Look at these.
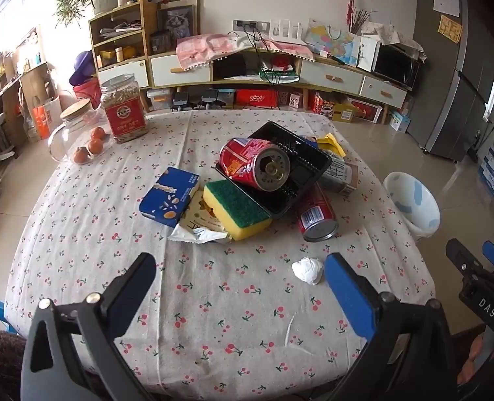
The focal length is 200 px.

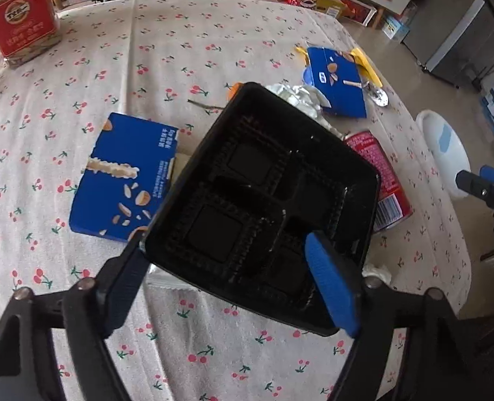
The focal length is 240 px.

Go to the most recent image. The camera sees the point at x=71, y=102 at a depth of 17.2 cm.
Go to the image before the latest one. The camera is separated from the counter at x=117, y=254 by 22.6 cm.
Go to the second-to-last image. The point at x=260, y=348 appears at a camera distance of 17.2 cm.
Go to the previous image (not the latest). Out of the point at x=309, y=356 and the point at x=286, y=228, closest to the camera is the point at x=309, y=356.
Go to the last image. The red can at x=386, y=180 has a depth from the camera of 17.4 cm.
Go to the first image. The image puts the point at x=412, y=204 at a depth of 42.8 cm.
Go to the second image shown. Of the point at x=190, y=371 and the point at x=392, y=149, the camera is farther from the point at x=392, y=149.
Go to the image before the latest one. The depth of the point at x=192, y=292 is 21.0 cm.
